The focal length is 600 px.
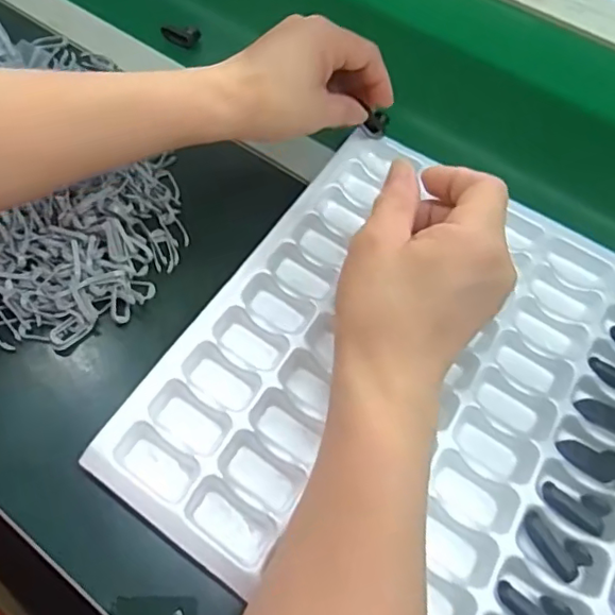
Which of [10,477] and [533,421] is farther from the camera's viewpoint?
[533,421]

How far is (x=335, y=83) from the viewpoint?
425 millimetres

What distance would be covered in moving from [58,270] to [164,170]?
4.62 inches

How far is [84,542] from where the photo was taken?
13.41 inches

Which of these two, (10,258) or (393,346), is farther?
(10,258)

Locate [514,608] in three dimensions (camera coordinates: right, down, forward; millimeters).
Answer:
(105, 152, 347)

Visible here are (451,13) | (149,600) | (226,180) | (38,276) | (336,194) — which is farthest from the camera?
(451,13)

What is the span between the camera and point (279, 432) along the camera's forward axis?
1.229 feet

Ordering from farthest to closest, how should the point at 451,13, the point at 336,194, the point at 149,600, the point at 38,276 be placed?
the point at 451,13, the point at 336,194, the point at 38,276, the point at 149,600

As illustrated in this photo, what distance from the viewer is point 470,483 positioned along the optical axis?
375 mm

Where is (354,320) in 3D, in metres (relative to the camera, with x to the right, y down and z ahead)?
(0.021, 0.005, 0.294)

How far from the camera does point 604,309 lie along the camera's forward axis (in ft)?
1.408

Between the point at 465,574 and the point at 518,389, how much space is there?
113mm

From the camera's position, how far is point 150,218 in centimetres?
42.4

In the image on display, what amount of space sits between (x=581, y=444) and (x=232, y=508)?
8.34 inches

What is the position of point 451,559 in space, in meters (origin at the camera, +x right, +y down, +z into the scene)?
(0.076, 0.133, 0.356)

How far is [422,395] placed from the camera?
297 millimetres

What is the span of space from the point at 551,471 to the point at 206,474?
0.653 ft

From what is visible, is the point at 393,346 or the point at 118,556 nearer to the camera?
the point at 393,346

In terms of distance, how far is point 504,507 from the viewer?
1.211ft

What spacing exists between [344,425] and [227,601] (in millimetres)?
122

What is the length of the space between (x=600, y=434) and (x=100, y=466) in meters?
0.294

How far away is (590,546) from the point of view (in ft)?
1.184
